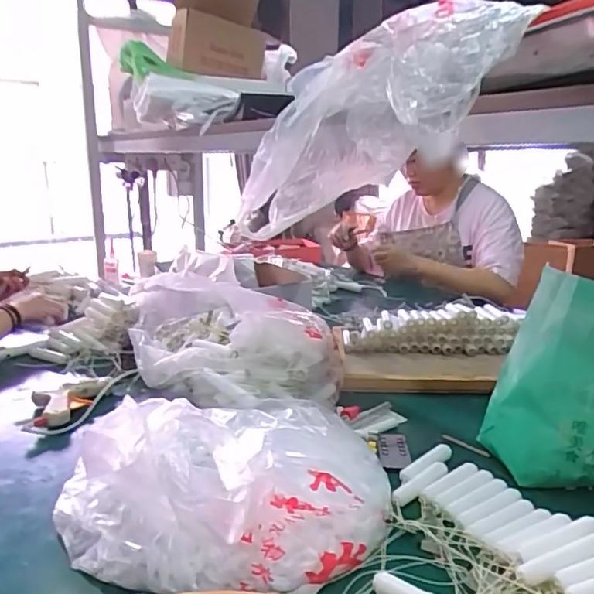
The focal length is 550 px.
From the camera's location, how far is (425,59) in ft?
1.749

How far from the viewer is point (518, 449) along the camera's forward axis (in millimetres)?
660

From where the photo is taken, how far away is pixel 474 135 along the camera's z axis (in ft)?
1.821

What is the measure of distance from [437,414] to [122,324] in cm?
62.3

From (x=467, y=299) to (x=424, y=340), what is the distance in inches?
6.32

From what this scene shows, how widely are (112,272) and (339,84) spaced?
3.796 ft

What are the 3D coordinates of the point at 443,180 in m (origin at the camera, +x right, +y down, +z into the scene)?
(0.455, -0.362, 1.710)

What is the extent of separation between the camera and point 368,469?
62.2 cm

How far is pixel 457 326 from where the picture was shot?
1.099 m

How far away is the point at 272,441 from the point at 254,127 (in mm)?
545

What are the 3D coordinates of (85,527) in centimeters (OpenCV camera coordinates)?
(-20.6, 22.5, 53.7)

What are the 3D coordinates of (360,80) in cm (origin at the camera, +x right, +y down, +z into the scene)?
(7.4, -25.2, 63.9)

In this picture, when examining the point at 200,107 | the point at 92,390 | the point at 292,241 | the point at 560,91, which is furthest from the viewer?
the point at 292,241

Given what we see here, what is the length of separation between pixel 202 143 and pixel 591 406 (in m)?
0.815

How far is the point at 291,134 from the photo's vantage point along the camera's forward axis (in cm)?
72.3

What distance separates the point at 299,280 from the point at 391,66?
0.676 m

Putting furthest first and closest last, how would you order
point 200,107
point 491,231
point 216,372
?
1. point 491,231
2. point 200,107
3. point 216,372

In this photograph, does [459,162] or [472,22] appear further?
[459,162]

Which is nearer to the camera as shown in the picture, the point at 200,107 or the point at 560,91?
the point at 560,91

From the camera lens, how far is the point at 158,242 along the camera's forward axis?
2.083m

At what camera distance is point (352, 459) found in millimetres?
623

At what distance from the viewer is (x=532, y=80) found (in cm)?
51.4

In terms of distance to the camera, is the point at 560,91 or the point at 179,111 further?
the point at 179,111
